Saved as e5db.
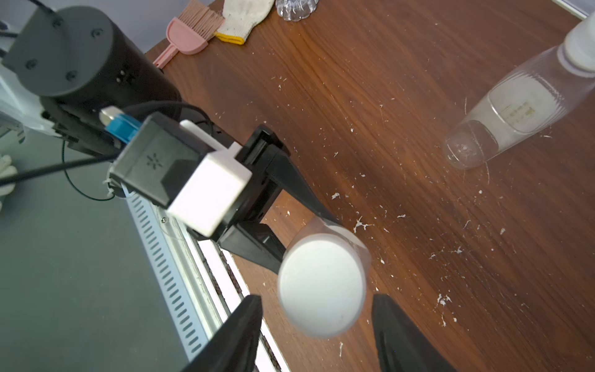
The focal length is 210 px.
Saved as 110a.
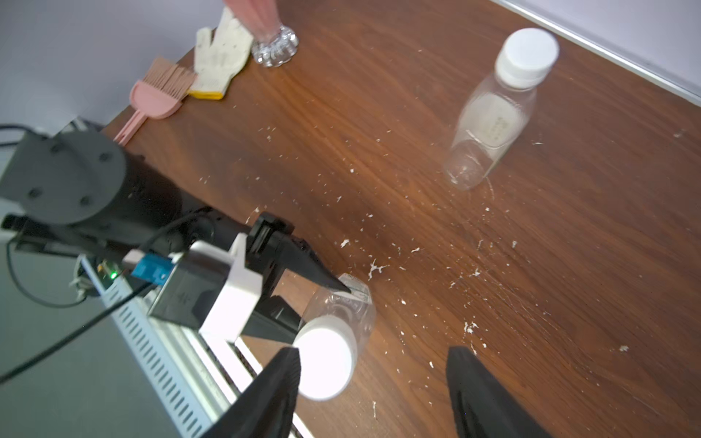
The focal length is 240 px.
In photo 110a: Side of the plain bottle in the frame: right.
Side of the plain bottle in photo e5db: right.
